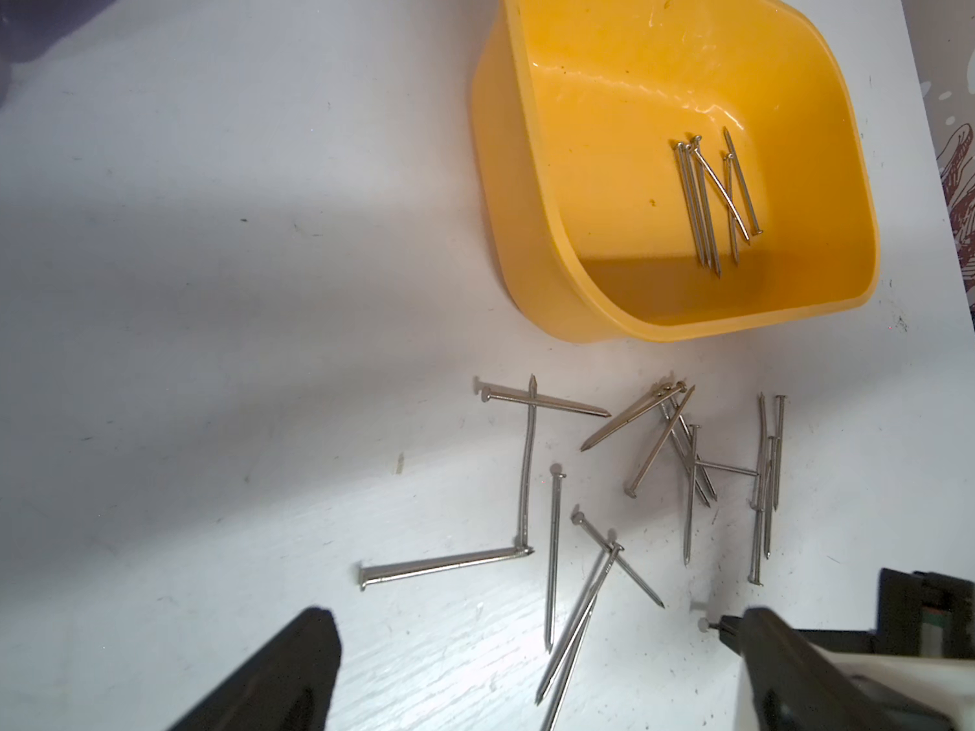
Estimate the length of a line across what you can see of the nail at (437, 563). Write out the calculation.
Physical span ≈ 6.5 cm
Edges: (359, 579), (517, 547)
Span in pixels = √((517 − 359)² + (579 − 547)²) = 161 px
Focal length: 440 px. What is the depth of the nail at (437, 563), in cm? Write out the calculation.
Distance = focal length × physical span / span in pixels = 440 × 6.5 / 161 = 17.8 cm
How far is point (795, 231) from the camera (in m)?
0.299
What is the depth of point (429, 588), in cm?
17.6
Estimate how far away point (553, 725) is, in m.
0.193
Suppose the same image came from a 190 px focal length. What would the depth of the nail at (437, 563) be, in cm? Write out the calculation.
Distance = focal length × physical span / span in pixels = 190 × 6.5 / 161 = 7.7 cm
